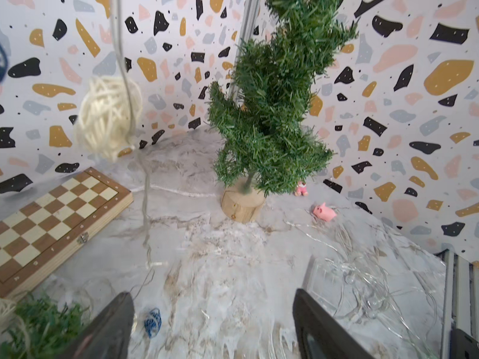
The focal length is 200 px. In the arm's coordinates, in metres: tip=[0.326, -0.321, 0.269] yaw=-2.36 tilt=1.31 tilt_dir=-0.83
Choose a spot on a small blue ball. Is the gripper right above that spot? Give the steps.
Small blue ball: at (153, 322)
Spot straight below the gripper: below the picture
Error right in the picture ≈ -0.054 m
Error up in the picture ≈ 0.059 m
Picture right, in the arm's axes = (cos(yaw), sin(yaw)) = (cos(-2.36), sin(-2.36)) = (-0.710, -0.704)
Picture up, in the arm's axes = (-sin(yaw), cos(yaw)) = (0.704, -0.710)
Move = error right × picture right + error up × picture up = -0.054 × (-0.710, -0.704) + 0.059 × (0.704, -0.710) = (0.080, -0.004) m
Target = tip + move = (0.326, -0.321) + (0.080, -0.004) = (0.406, -0.325) m
Distance to move = √(0.080² + (-0.004)²) = 0.080 m
Lined up (within 0.02 m)? 0.080 ≥ 0.02, so no
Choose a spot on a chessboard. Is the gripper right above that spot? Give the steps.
Chessboard: at (44, 226)
Spot straight below the gripper: below the picture
Error right in the picture ≈ -0.260 m
Error up in the picture ≈ 0.176 m
Picture right, in the arm's axes = (cos(yaw), sin(yaw)) = (cos(-2.36), sin(-2.36)) = (-0.710, -0.704)
Picture up, in the arm's axes = (-sin(yaw), cos(yaw)) = (0.704, -0.710)
Move = error right × picture right + error up × picture up = -0.260 × (-0.710, -0.704) + 0.176 × (0.704, -0.710) = (0.309, 0.058) m
Target = tip + move = (0.326, -0.321) + (0.309, 0.058) = (0.635, -0.263) m
Distance to move = √(0.309² + 0.058²) = 0.314 m
Lined up (within 0.02 m)? 0.314 ≥ 0.02, so no
